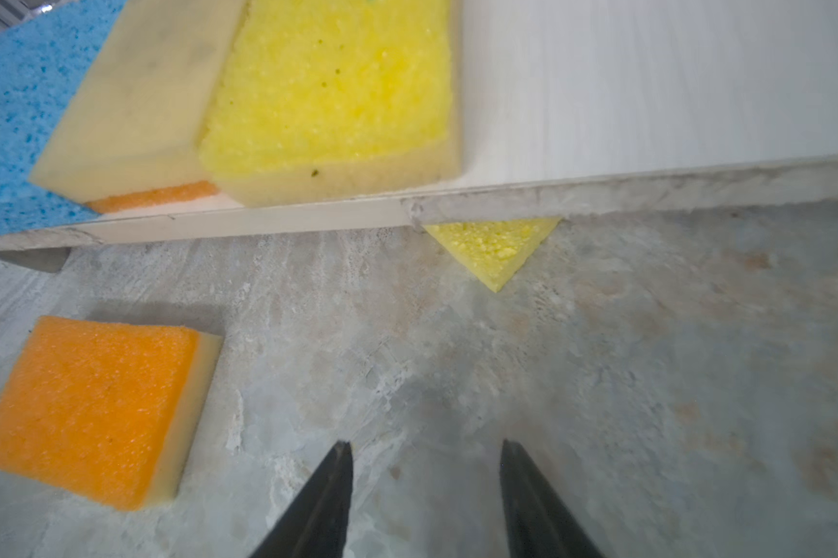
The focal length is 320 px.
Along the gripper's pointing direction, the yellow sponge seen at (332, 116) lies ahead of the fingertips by 25 mm.
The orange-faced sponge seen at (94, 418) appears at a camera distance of 149 mm.
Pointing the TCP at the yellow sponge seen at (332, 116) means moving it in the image up.
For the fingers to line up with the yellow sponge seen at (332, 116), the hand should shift 21 mm to the left.
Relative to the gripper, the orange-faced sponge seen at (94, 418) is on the left.
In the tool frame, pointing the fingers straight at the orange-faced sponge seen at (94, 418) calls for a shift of 151 mm to the left and 35 mm down.
